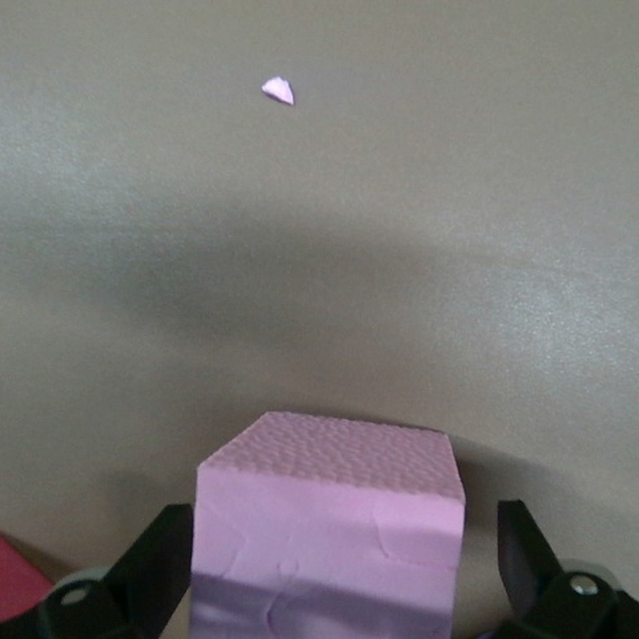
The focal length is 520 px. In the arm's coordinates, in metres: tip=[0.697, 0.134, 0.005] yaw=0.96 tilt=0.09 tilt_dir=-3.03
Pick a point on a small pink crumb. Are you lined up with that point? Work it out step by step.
Small pink crumb: pixel (278, 89)
Spot straight below the gripper: (347, 509)
Offset right in the image ≈ -0.021 m
Offset up in the image ≈ 0.134 m
Image right, in the arm's axes = (cos(yaw), sin(yaw)) = (cos(0.96), sin(0.96)) = (0.574, 0.819)
Image up, in the arm's axes = (-sin(yaw), cos(yaw)) = (-0.819, 0.574)
Move = offset right × image right + offset up × image up = -0.021 × (0.574, 0.819) + 0.134 × (-0.819, 0.574) = (-0.122, 0.060) m
Target = tip + move = (0.697, 0.134) + (-0.122, 0.060) = (0.575, 0.194) m
Distance to move = √((-0.122)² + 0.060²) = 0.136 m
Lined up (within 0.02 m)? 0.136 ≥ 0.02, so no
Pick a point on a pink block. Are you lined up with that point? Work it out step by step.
Pink block: pixel (332, 533)
Spot straight below the gripper: (347, 509)
Offset right in the image ≈ 0.003 m
Offset up in the image ≈ 0.018 m (as if seen from straight overhead; perspective puts the point's pixel below the landing spot)
Image right, in the arm's axes = (cos(yaw), sin(yaw)) = (cos(0.96), sin(0.96)) = (0.574, 0.819)
Image up, in the arm's axes = (-sin(yaw), cos(yaw)) = (-0.819, 0.574)
Move = offset right × image right + offset up × image up = 0.003 × (0.574, 0.819) + 0.018 × (-0.819, 0.574) = (-0.013, 0.013) m
Target = tip + move = (0.697, 0.134) + (-0.013, 0.013) = (0.684, 0.147) m
Distance to move = √((-0.013)² + 0.013²) = 0.018 m
Lined up (within 0.02 m)? 0.018 < 0.02, so yes
